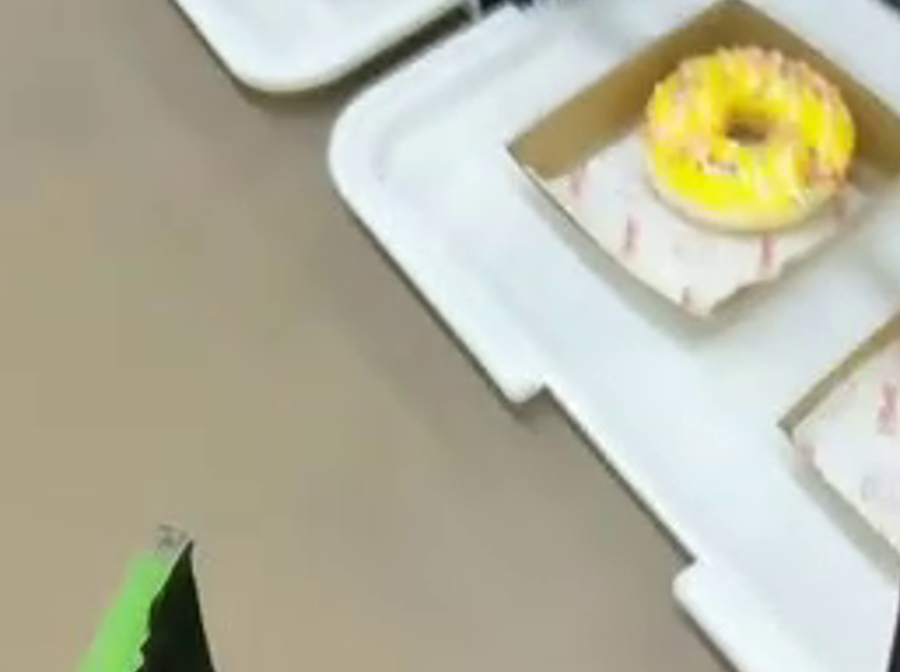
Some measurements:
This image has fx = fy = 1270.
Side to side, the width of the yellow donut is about 0.091 meters.
